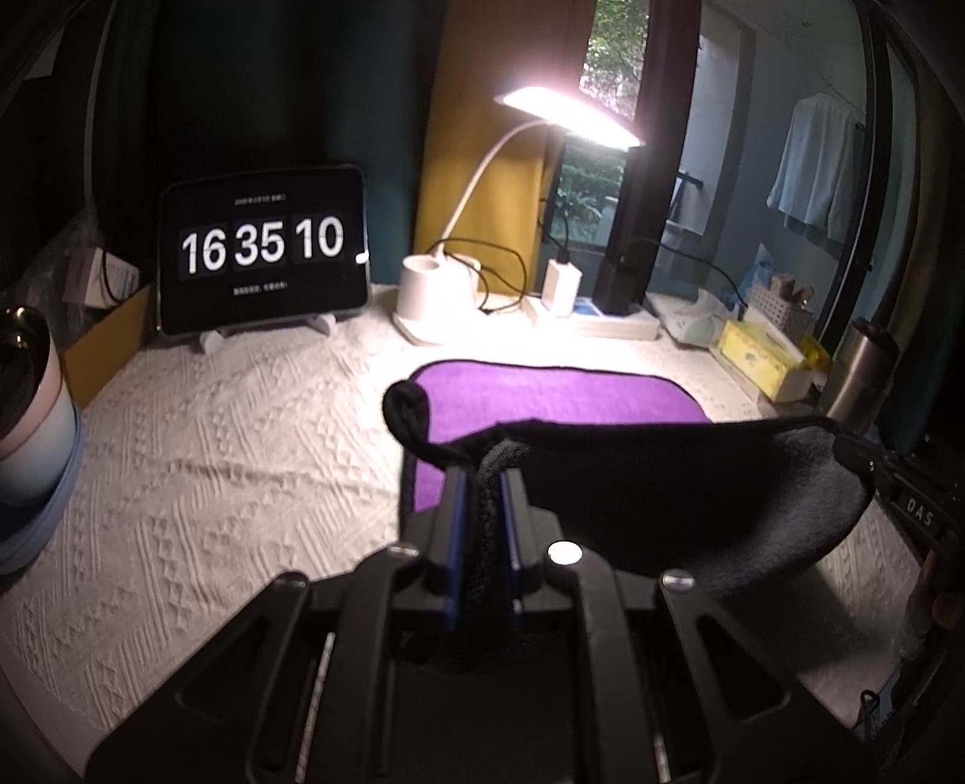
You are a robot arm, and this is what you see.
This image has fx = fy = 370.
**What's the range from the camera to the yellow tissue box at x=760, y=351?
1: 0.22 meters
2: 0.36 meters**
2

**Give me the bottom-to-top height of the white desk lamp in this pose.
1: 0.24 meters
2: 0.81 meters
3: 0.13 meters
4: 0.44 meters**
1

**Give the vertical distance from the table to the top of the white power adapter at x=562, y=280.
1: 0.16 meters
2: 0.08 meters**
2

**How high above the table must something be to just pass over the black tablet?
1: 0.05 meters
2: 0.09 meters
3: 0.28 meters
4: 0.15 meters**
4

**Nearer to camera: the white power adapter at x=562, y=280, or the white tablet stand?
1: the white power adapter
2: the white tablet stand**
2

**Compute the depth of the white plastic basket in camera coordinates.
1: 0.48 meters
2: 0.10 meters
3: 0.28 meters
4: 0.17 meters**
1

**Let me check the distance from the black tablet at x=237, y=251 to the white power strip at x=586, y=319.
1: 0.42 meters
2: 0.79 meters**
1

